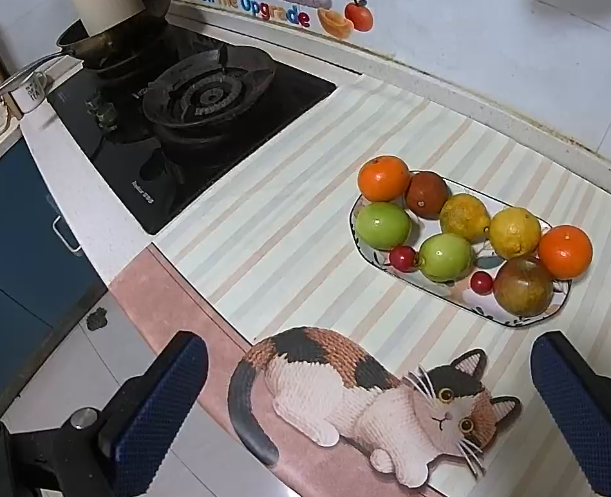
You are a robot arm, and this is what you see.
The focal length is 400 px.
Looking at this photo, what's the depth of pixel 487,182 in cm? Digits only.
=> 50.2
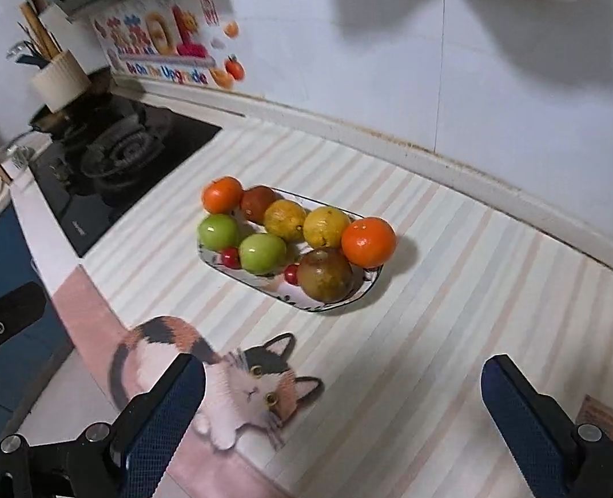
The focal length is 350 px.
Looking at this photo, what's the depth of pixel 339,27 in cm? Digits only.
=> 44.3
